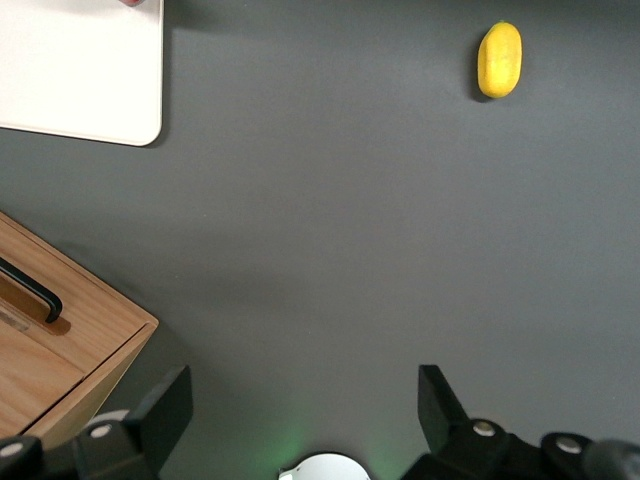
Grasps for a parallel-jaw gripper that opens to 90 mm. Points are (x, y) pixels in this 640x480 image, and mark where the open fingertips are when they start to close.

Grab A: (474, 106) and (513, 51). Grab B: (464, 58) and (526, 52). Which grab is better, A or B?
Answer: B

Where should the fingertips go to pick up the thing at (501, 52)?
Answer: [[462, 57], [529, 58]]

